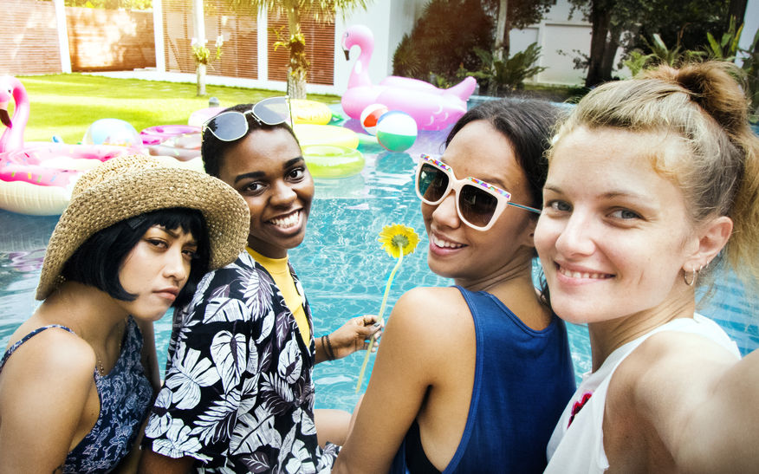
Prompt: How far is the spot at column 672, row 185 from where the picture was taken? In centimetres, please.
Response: 107.4cm

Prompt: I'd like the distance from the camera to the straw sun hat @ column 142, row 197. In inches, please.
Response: 48.8in

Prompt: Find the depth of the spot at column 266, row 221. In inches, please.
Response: 57.5in

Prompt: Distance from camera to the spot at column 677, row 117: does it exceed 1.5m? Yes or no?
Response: No

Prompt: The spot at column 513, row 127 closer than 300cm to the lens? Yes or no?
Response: Yes

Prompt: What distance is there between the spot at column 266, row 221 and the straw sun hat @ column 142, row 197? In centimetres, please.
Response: 29.2cm

